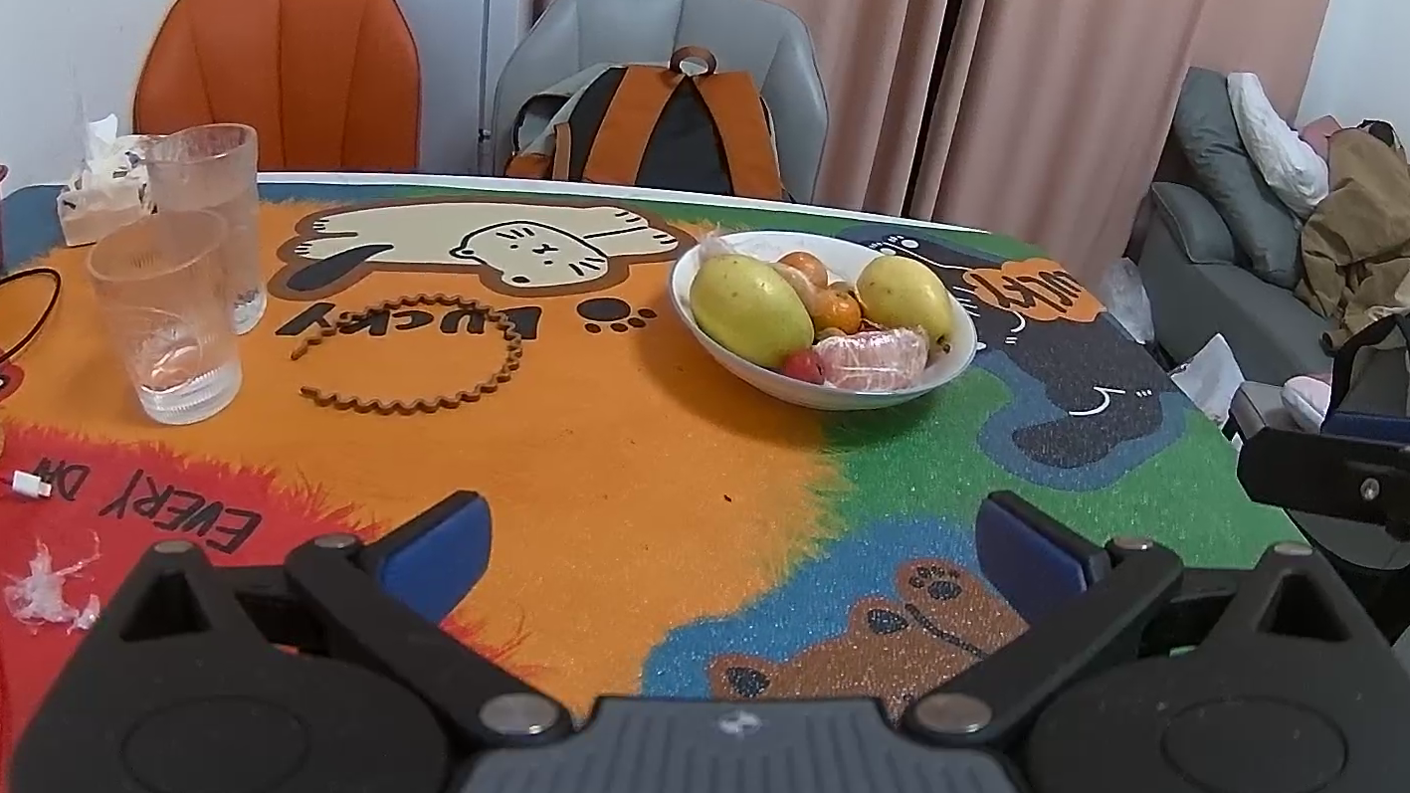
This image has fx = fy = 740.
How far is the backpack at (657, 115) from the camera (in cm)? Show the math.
Real size ≈ 33.9 cm
Edge pixels: (524, 104), (771, 126)
Apparent size = √((771 − 524)² + (126 − 104)²) = 248 px
Distance = focal length × real size / apparent size = 740 × 33.9 / 248 = 101.2 cm
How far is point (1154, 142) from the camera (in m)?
1.983
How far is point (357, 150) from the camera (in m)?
1.056
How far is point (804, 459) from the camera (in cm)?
40.9
